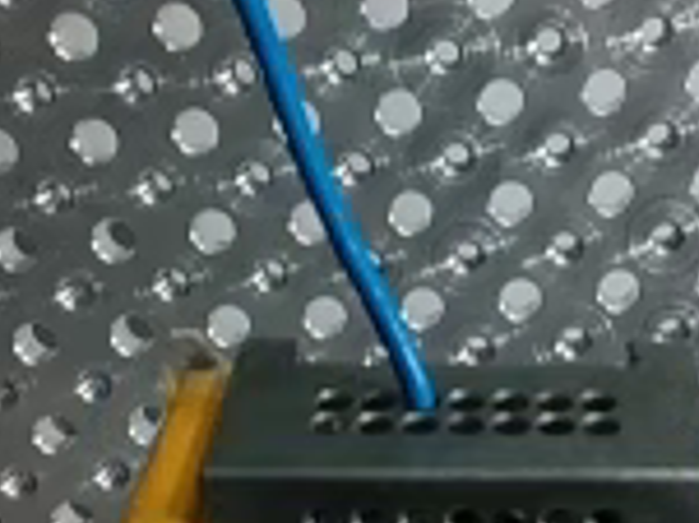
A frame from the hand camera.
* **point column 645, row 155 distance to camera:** 271mm.
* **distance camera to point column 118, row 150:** 281mm.
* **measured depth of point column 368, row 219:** 280mm.
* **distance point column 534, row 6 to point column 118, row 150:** 87mm.
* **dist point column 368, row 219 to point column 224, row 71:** 40mm.
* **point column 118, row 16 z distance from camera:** 274mm.
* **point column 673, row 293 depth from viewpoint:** 278mm.
